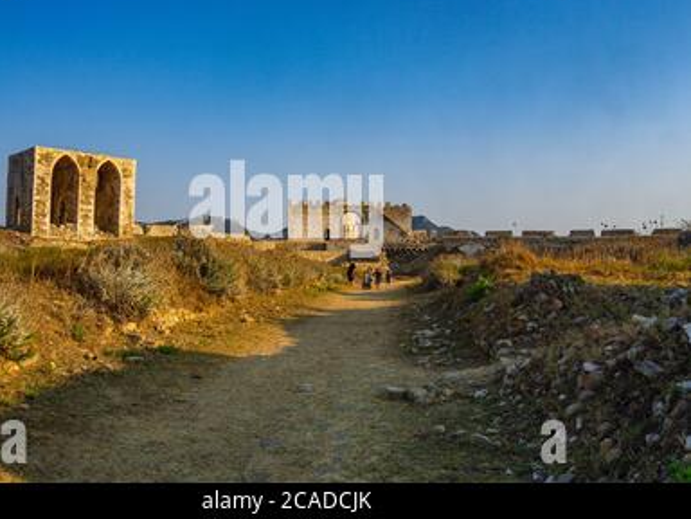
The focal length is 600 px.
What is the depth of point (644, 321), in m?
6.20
